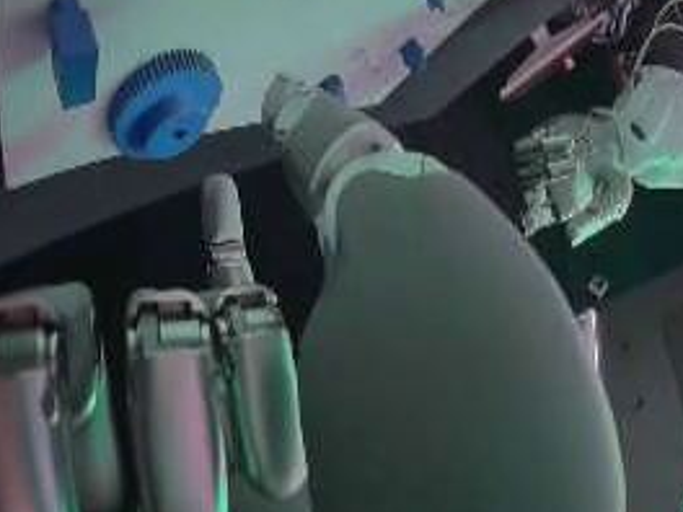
Query: Stitching this image onto the right end of a panorama, would the blue toothed wheel sit nearer the stitch line than the far edge?
Result: Yes
Query: Is the blue toothed wheel's pixel x-coordinate less than half the image width?
Result: Yes
Query: First claim: the blue block at (76, 50) is not nearer the camera than the blue toothed wheel. Second claim: the blue toothed wheel is not nearer the camera than the blue block at (76, 50). Which is accurate, the second claim or the first claim?
Result: The second claim
